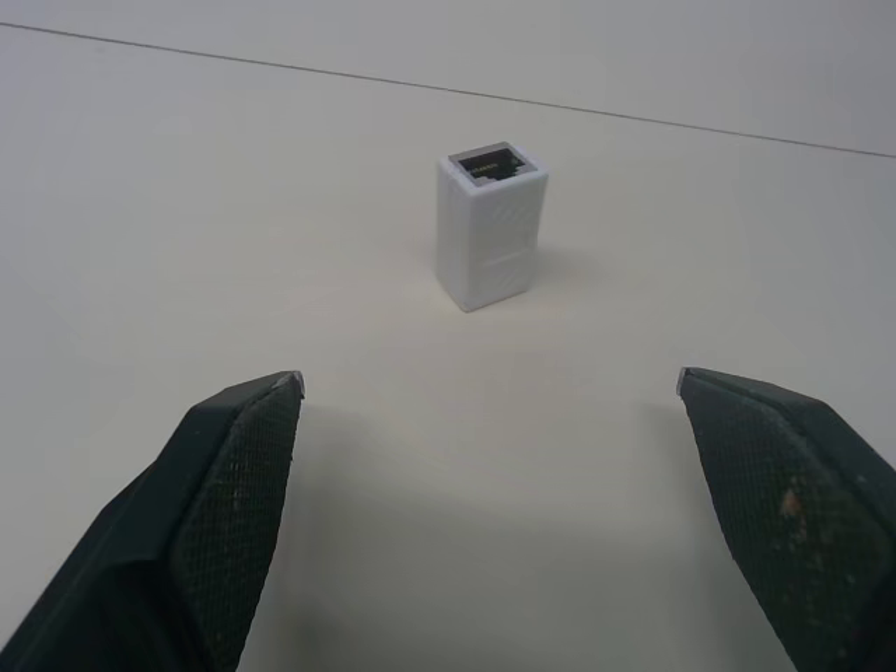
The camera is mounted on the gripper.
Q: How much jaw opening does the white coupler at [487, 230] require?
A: 2.3 centimetres
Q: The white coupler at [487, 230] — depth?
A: 11.7 centimetres
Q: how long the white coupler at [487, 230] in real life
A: 3.6 centimetres
